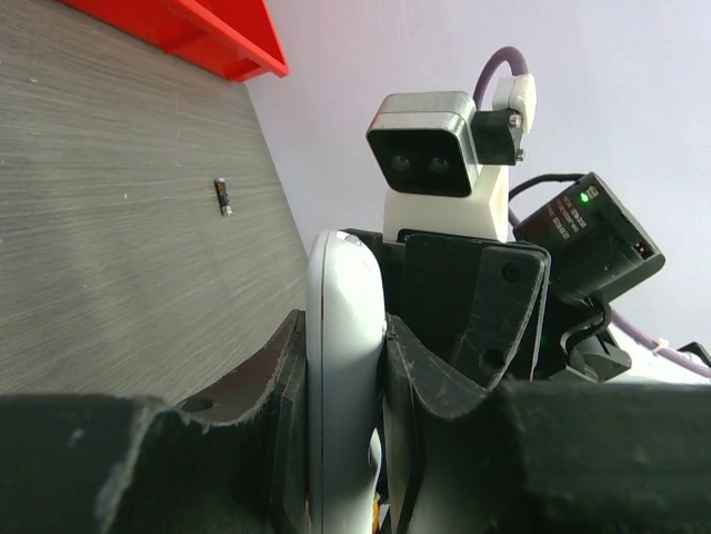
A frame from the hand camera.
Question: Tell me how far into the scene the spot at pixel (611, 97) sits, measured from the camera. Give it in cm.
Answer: The spot at pixel (611, 97) lies at roughly 62.2 centimetres from the camera.

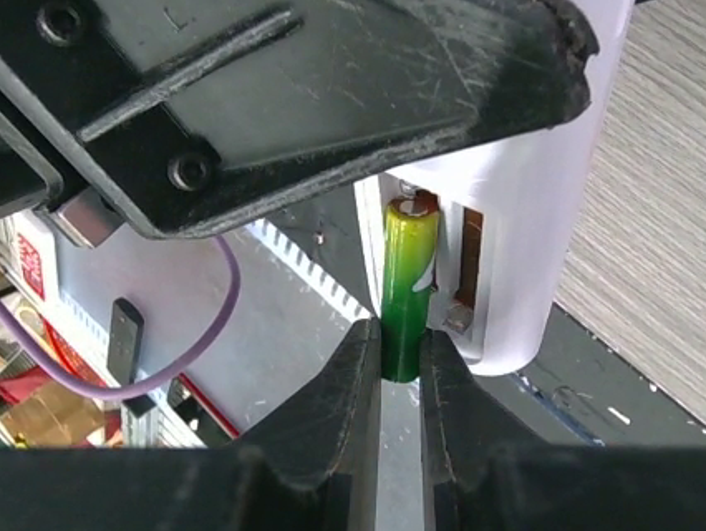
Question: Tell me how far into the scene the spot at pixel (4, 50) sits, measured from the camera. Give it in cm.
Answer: The spot at pixel (4, 50) lies at roughly 10.1 centimetres from the camera.

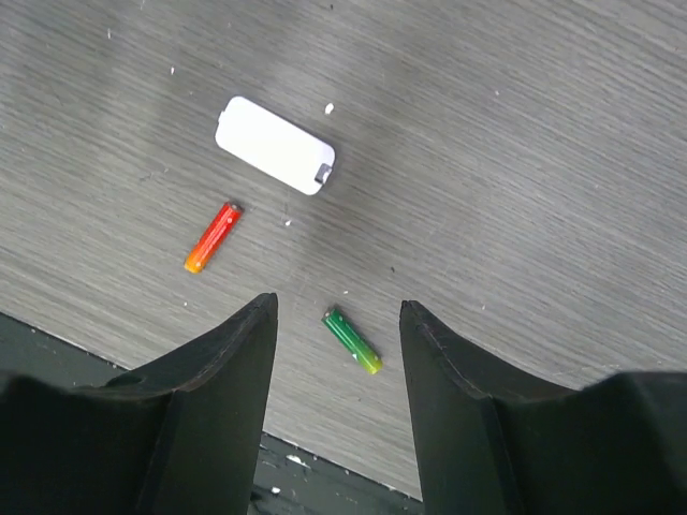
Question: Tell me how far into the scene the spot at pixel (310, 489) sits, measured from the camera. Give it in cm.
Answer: The spot at pixel (310, 489) lies at roughly 26.7 centimetres from the camera.

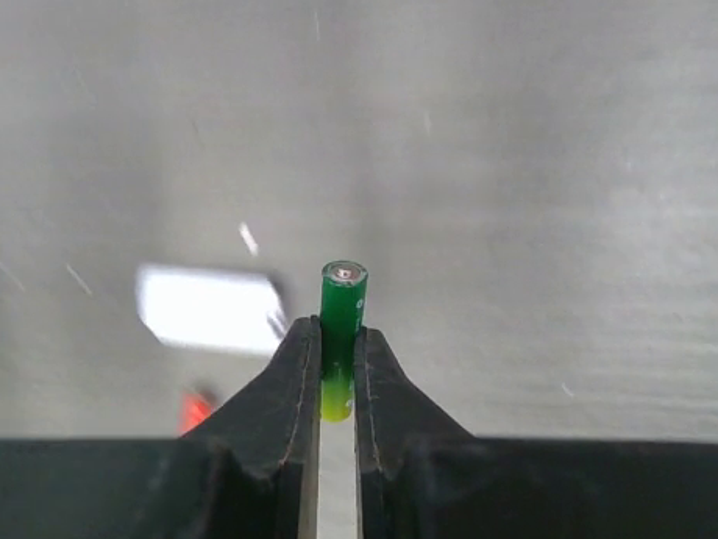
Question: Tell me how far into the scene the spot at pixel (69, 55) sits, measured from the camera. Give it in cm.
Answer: The spot at pixel (69, 55) lies at roughly 23.0 centimetres from the camera.

